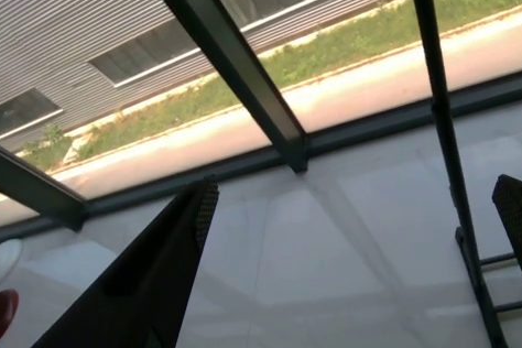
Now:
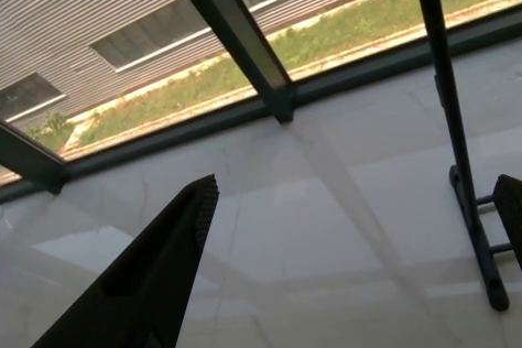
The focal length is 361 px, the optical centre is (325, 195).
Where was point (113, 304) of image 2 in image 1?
on the gripper
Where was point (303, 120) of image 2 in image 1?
[317, 171]
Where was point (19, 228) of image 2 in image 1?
[42, 264]
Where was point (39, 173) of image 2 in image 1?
[57, 210]
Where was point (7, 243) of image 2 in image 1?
[30, 278]
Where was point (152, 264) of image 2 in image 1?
on the gripper
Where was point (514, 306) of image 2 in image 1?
out of view
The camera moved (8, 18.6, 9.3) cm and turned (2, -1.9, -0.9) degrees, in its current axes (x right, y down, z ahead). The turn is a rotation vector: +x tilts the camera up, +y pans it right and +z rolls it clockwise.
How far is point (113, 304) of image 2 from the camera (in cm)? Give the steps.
Same point in image 1: it moves with the camera, so can't triangulate
Estimated depth ≈ 12.9 cm
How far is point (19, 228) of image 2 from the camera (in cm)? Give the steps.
Same point in image 1: (42, 264)
Lens distortion: too large to triangulate
Estimated depth ≈ 139.2 cm
